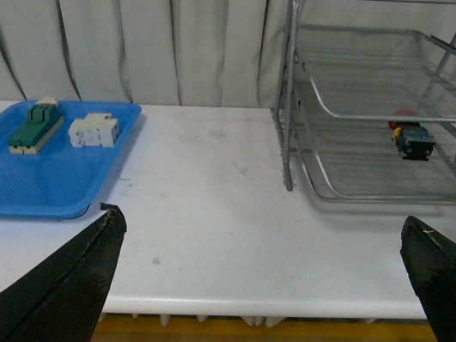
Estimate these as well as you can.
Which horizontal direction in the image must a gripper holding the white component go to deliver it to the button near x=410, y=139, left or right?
right
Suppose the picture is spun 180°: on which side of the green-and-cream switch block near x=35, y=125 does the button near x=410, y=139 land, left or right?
left
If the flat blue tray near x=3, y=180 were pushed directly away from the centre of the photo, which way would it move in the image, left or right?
left
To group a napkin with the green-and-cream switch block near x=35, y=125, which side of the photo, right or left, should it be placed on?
left
